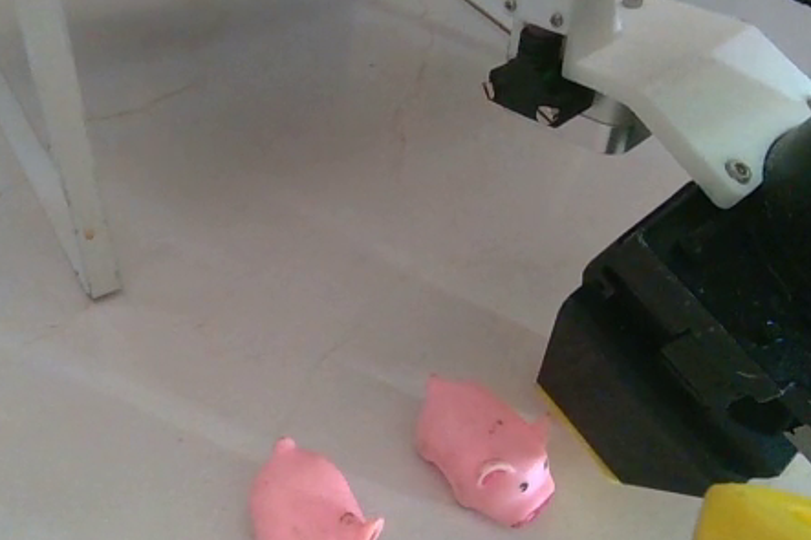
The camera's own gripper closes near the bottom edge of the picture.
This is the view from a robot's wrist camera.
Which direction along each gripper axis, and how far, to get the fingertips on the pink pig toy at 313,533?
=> left: 0.2 in; down: 3.0 in; forward: 2.8 in
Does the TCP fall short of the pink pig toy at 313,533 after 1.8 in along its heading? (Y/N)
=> Y
